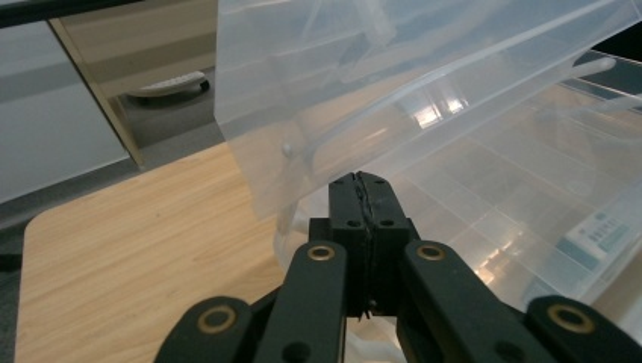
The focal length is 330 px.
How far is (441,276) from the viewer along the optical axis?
6.5 cm

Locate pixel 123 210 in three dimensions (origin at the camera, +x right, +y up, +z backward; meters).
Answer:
(-0.244, -0.037, -0.402)

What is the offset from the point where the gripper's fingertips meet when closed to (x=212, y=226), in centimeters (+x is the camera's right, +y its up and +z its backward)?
(-13.5, -4.4, -26.4)

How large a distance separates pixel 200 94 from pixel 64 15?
1059 mm

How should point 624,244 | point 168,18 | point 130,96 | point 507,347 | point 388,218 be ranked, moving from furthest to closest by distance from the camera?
1. point 130,96
2. point 168,18
3. point 624,244
4. point 388,218
5. point 507,347

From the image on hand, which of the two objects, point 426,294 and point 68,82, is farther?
point 68,82

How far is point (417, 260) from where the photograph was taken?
0.070m

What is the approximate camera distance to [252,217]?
15.12 inches

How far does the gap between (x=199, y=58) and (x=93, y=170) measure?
2.033 ft

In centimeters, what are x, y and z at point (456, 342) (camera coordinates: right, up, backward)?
(2.1, -2.5, -5.0)

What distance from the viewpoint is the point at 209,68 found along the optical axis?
76.69 inches

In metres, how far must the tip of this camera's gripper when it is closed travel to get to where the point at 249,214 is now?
0.292

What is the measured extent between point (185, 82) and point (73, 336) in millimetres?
1687

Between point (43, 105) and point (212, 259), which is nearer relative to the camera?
point (212, 259)

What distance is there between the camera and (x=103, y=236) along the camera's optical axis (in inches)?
14.77

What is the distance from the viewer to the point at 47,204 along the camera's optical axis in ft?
4.090

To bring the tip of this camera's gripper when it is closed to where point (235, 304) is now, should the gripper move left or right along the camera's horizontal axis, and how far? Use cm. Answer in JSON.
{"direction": "left", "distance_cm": 2.6}

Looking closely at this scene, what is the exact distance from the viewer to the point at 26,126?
3.618 feet

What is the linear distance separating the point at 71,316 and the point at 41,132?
115.0cm

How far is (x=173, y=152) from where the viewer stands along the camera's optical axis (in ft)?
4.825

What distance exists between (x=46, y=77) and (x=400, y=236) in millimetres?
1384

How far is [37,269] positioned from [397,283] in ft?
1.383

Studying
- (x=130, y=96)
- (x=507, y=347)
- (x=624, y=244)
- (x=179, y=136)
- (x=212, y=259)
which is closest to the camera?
(x=507, y=347)

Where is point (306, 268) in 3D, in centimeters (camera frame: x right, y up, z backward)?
(-0.3, -1.8, -6.8)

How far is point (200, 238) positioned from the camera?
1.202 feet

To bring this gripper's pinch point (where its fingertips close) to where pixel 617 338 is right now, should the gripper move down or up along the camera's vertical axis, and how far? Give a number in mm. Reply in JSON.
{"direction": "down", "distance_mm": 17}

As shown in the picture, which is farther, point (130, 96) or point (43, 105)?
point (130, 96)
